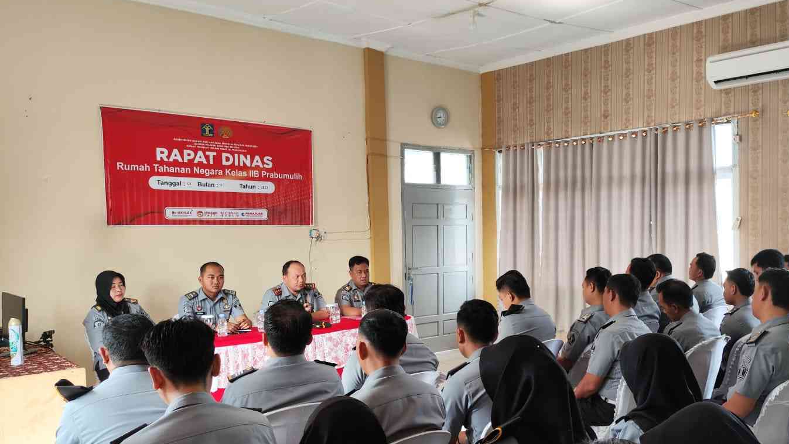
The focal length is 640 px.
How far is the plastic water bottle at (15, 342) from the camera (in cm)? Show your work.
Opposite edges: (13, 318), (17, 366)
True size ≈ 27.3 cm
Apparent size = √((17 − 13)² + (366 − 318)²) = 48 px
Depth = focal length × true size ÷ apparent size = 640 × 27.3 ÷ 48 = 364.0 cm
